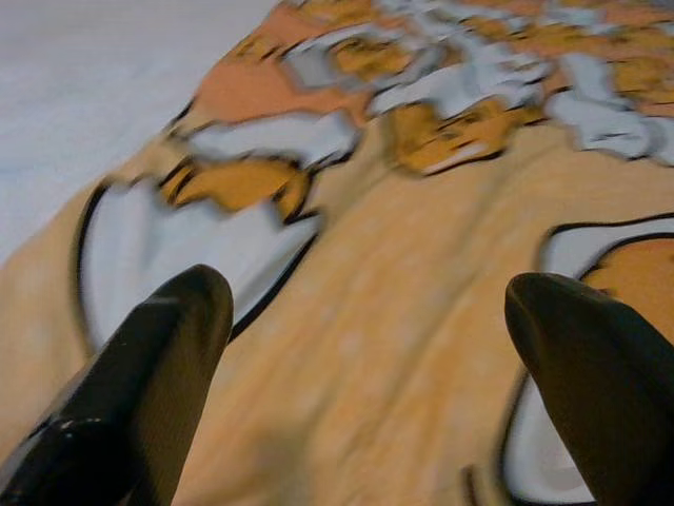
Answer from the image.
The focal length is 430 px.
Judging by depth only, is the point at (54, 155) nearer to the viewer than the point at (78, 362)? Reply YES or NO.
NO
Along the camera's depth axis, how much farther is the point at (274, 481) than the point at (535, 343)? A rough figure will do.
Approx. 48 mm
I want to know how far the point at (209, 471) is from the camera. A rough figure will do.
Approx. 142 mm
